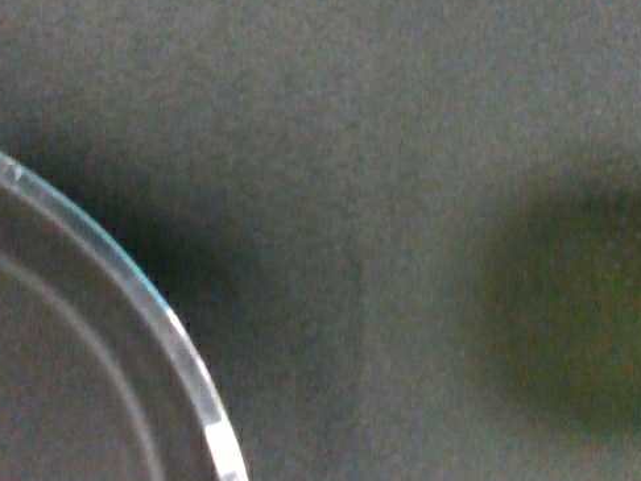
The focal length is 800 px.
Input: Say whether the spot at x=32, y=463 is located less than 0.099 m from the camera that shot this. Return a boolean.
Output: false
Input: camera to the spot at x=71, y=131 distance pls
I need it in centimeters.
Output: Roughly 21.6 cm from the viewpoint.
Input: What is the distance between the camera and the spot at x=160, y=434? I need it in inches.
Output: Estimated at 8.2 in.
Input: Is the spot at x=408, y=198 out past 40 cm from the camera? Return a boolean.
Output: false
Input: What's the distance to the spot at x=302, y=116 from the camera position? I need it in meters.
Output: It's about 0.217 m away.
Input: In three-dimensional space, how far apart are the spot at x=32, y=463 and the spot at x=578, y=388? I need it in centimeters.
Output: 14.8 cm
